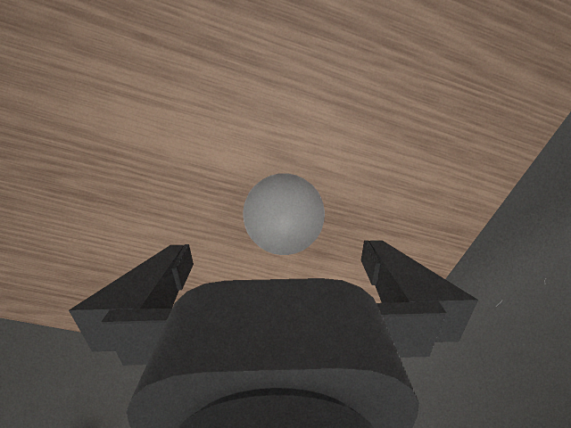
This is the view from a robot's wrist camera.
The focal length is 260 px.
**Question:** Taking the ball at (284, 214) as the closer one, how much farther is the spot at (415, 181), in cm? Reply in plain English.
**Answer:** By about 3.3 centimetres.

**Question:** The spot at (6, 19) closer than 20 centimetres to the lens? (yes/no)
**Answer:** Yes.

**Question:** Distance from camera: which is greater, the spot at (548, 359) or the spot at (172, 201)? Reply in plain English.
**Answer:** It would be the spot at (548, 359).

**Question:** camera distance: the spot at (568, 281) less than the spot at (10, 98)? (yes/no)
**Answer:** No.

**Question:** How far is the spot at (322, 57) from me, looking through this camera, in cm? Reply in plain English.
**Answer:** The camera is 11.5 centimetres from the spot at (322, 57).

